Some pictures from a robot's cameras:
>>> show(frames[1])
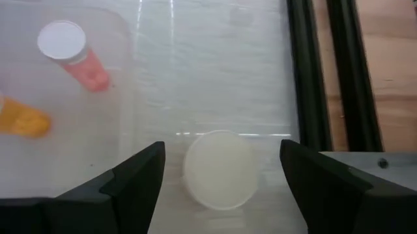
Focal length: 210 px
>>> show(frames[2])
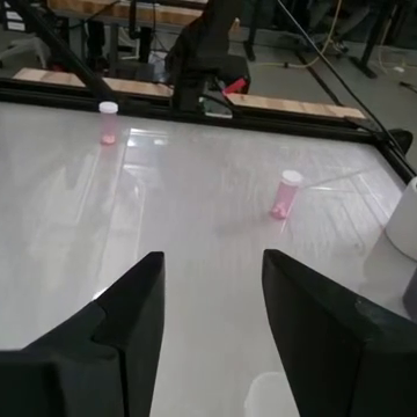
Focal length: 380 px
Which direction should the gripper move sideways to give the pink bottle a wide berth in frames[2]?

left

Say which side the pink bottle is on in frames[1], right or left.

left

